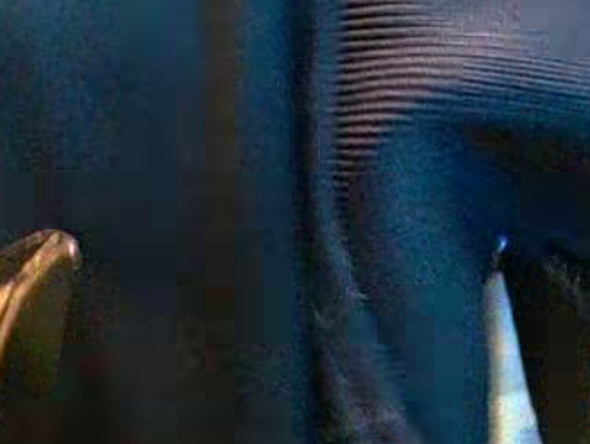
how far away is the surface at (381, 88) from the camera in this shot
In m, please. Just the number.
0.089
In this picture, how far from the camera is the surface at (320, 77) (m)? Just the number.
0.093
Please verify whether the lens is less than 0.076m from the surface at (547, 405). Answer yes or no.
no
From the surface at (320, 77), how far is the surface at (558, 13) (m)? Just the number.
0.030
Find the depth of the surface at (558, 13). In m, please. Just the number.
0.087
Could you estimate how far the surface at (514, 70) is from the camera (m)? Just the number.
0.085
